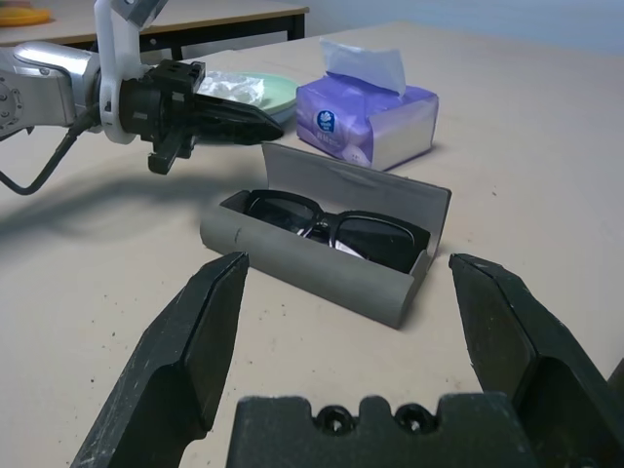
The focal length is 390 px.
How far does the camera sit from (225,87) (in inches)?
17.85

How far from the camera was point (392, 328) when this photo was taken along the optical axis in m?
0.222

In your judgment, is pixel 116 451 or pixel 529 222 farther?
pixel 529 222

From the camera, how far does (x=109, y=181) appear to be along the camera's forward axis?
0.354 metres

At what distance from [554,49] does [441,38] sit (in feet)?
0.860

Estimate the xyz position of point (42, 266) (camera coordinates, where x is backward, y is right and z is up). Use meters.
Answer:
(-0.257, -0.179, -0.024)

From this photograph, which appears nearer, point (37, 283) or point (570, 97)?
point (37, 283)

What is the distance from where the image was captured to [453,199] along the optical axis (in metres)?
0.339

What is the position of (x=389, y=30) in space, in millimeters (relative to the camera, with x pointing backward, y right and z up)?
(-1085, 233, 572)

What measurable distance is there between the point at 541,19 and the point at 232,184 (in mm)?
1306

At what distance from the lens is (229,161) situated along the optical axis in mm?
391

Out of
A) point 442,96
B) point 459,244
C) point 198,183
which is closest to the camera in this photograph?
point 459,244

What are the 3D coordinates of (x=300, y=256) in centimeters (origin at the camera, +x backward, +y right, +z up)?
(-24.1, -0.4, -1.5)

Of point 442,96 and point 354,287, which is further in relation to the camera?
point 442,96

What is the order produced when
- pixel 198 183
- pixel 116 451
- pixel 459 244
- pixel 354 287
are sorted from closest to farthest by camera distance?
pixel 116 451 < pixel 354 287 < pixel 459 244 < pixel 198 183

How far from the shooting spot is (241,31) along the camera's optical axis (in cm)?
130.8

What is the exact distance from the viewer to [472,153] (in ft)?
1.367

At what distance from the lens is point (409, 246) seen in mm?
252

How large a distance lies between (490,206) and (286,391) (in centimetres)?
24.3

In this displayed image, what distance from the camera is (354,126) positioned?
0.358 meters

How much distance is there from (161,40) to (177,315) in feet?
4.212

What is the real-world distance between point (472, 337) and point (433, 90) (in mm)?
581

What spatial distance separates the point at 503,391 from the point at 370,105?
321mm
